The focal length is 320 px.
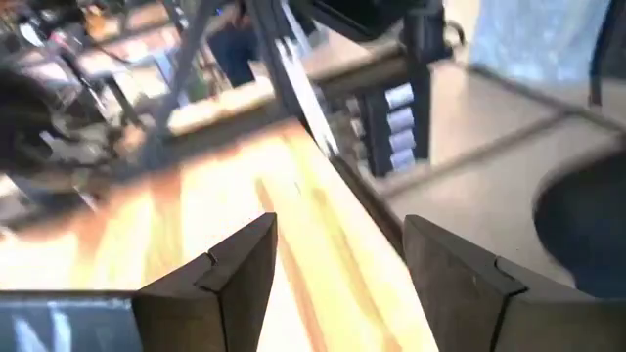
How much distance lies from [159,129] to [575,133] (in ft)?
6.107

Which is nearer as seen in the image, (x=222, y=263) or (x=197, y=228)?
(x=222, y=263)

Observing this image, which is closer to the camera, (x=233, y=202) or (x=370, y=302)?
(x=370, y=302)

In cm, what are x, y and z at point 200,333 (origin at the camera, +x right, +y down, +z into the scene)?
(-1.9, 2.5, 5.1)

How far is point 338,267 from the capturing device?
0.926 feet

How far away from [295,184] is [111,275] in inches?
8.70

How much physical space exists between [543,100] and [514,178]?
73.9 centimetres

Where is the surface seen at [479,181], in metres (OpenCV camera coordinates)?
(0.745, 0.011, 1.427)

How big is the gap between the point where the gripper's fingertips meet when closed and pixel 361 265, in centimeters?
18.1

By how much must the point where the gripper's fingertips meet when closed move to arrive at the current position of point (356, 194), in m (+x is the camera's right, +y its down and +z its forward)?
(0.035, -0.002, 0.239)

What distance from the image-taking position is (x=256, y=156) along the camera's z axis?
450 millimetres

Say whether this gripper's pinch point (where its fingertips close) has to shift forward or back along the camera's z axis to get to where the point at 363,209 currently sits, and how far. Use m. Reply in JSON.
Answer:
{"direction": "forward", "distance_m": 0.219}

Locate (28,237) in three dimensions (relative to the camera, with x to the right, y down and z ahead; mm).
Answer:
(-382, 78, 417)

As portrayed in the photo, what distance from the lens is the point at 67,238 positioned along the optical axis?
1.306 feet

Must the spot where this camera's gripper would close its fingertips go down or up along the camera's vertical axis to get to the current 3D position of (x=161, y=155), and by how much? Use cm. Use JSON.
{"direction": "up", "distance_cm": 5.3}

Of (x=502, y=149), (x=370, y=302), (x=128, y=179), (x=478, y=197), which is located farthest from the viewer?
(x=502, y=149)

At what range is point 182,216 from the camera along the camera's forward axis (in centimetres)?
38.2

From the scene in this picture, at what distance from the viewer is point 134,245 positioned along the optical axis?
0.360 m

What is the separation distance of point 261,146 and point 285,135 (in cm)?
3.9

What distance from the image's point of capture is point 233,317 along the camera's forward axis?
66 millimetres

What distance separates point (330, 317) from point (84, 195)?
1.320ft

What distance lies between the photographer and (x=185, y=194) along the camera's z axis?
416mm

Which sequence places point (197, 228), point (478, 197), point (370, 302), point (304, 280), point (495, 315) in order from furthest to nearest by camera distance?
point (478, 197) → point (197, 228) → point (304, 280) → point (370, 302) → point (495, 315)

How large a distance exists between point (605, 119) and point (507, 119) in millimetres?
427

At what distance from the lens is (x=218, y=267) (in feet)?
0.222

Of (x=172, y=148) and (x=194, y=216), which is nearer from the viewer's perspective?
(x=194, y=216)

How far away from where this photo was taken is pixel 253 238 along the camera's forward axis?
0.276ft
